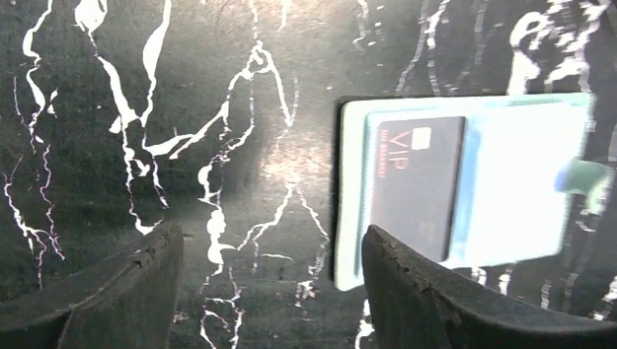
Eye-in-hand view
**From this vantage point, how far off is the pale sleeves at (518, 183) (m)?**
0.258

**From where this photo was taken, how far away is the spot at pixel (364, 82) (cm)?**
21.5

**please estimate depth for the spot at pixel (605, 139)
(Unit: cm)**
28.1

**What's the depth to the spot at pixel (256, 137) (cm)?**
20.4

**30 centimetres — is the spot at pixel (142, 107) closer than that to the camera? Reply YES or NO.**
YES

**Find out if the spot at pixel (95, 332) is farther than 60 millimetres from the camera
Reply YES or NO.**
YES

